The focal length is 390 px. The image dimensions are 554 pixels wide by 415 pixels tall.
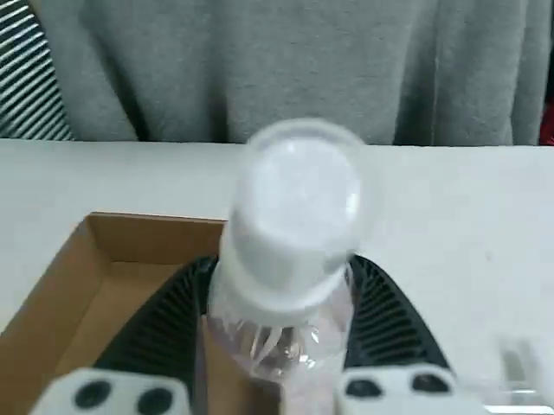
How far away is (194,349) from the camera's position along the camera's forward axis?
9.1 cm

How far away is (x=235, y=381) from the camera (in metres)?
0.252

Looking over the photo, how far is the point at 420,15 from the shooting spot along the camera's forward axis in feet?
1.171

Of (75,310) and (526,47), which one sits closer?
(75,310)

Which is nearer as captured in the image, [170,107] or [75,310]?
[75,310]

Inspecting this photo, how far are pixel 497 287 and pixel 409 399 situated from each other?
0.914 ft

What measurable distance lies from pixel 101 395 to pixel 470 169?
0.412m

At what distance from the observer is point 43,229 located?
356mm

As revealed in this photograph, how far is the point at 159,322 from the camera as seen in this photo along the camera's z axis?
3.79 inches

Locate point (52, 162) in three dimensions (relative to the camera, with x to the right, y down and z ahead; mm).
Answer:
(-256, -50, 431)

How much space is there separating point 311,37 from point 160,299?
0.326m

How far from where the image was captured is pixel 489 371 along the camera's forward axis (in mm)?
255

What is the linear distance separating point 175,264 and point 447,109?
0.320 metres

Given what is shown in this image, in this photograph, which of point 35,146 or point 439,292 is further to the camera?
point 35,146

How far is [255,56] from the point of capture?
0.383 metres

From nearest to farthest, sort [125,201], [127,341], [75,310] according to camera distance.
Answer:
1. [127,341]
2. [75,310]
3. [125,201]

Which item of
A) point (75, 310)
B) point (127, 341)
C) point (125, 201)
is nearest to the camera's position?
point (127, 341)

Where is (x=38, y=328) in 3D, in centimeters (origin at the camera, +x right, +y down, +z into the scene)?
(-15.0, 7.3, 23.8)

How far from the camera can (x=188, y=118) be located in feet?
1.506

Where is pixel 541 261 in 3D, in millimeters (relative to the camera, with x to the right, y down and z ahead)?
(213, 45, 325)

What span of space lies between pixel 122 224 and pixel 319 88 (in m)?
0.232

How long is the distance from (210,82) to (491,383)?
364 millimetres

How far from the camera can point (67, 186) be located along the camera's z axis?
40.1 cm
